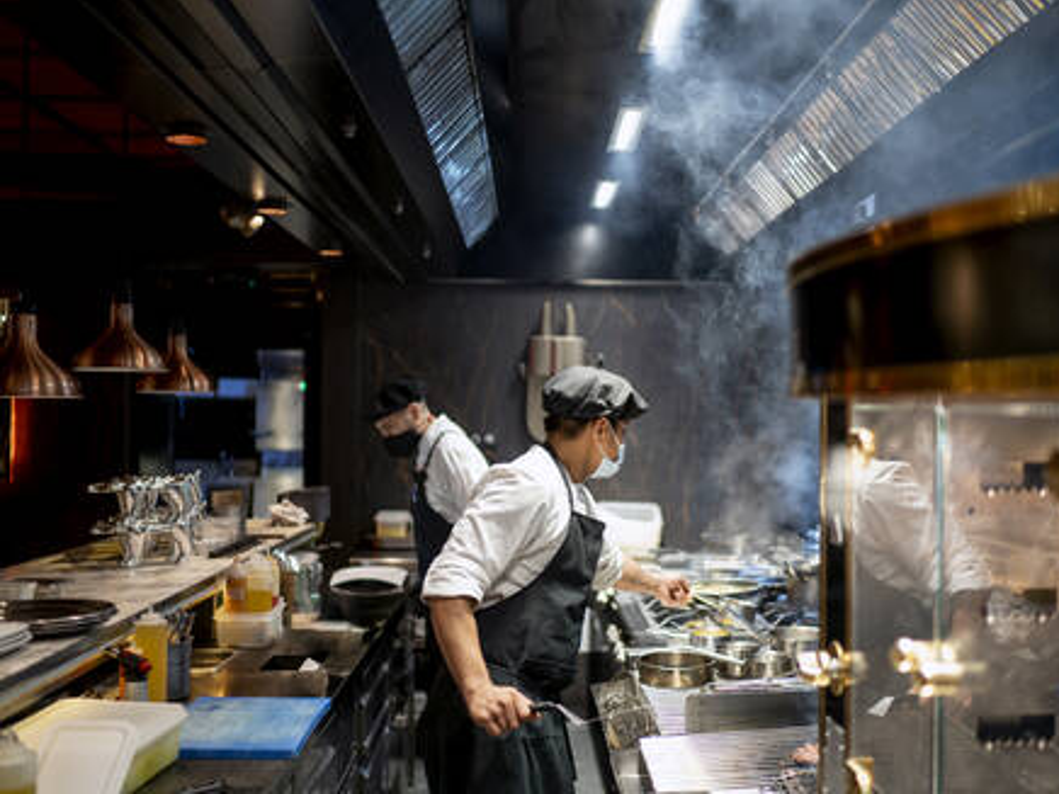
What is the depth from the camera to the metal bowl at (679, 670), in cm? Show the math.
Opposite edges: (635, 667), (713, 667)
True size across the line of sight ≈ 23.5 cm
Size in pixels = 713 − 635 = 78 px
Focal length ≈ 940 px
Distance = focal length × true size / size in pixels = 940 × 23.5 / 78 = 283.2 cm
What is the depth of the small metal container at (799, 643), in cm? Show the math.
Opposite edges: (776, 641), (819, 641)
True size across the line of sight ≈ 14.0 cm
Size in pixels = 819 − 776 = 43 px
Distance = focal length × true size / size in pixels = 940 × 14.0 / 43 = 306.0 cm
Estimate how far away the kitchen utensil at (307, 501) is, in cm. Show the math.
Opposite edges: (276, 499), (331, 500)
True size across the line of sight ≈ 30.6 cm
Size in pixels = √((331 − 276)² + (500 − 499)²) = 55 px
Distance = focal length × true size / size in pixels = 940 × 30.6 / 55 = 523.0 cm
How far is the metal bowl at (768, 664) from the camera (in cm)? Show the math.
Opposite edges: (748, 667), (794, 664)
True size across the line of sight ≈ 13.9 cm
Size in pixels = √((794 − 748)² + (667 − 664)²) = 46 px
Distance = focal length × true size / size in pixels = 940 × 13.9 / 46 = 284.0 cm
